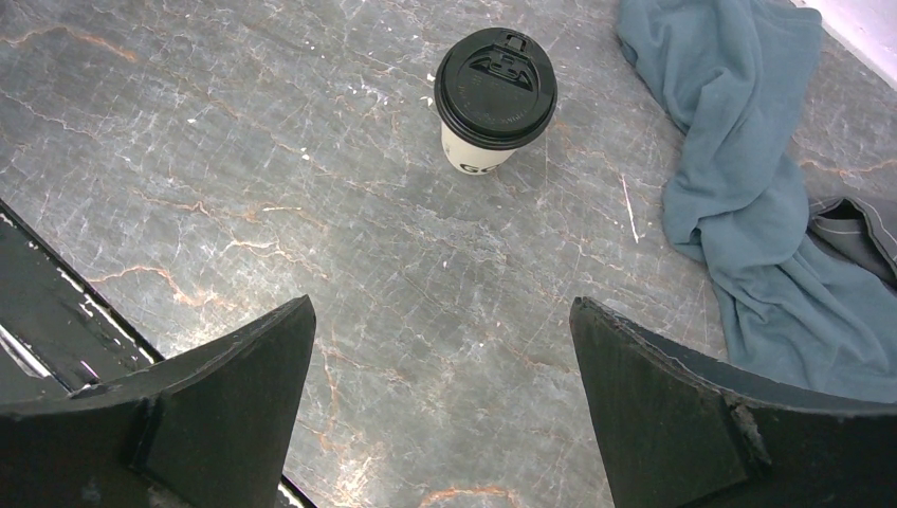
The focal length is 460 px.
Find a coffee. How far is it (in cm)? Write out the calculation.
Location: (494, 98)
Edges: (452, 47), (525, 145)
Apparent span = √((525 - 452)² + (145 - 47)²) = 122 px
True span ≈ 8.6 cm
Distance from the camera = focal length · true span / apparent span = 460 · 8.6 / 122 = 32.4 cm
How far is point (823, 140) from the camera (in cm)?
47.4
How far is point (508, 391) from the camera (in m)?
0.407
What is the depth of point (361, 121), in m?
0.433
